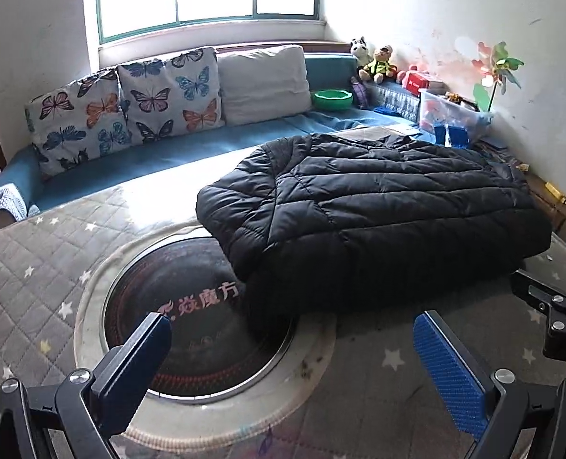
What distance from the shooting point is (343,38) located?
2752 mm

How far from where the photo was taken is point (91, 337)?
0.32 meters

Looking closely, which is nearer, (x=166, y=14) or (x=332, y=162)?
(x=332, y=162)

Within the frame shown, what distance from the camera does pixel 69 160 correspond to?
1.51 meters

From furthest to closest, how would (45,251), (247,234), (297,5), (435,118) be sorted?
(297,5) → (435,118) → (45,251) → (247,234)

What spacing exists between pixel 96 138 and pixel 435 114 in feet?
7.65

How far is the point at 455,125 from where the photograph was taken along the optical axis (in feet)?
5.27

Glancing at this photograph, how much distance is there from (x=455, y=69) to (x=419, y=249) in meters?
2.17

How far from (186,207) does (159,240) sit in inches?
3.89

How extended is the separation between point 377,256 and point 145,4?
135.69 inches

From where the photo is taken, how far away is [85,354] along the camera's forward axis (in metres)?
0.30

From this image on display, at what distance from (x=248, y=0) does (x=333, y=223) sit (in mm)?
3516

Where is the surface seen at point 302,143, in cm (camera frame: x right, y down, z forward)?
(3.2, -14.4, 46.9)

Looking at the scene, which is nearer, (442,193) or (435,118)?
(442,193)

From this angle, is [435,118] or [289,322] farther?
[435,118]

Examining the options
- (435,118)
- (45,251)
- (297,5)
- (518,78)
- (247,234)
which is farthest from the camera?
(297,5)

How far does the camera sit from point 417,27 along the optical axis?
5.953 ft

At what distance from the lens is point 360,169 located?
0.42 metres

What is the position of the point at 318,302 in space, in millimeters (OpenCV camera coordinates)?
(41, 84, 322)

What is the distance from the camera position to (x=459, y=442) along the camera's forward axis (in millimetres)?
205

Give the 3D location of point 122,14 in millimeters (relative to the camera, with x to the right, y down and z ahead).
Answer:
(-1735, -2274, 2092)

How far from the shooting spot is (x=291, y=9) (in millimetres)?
2826

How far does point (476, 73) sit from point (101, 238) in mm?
2324
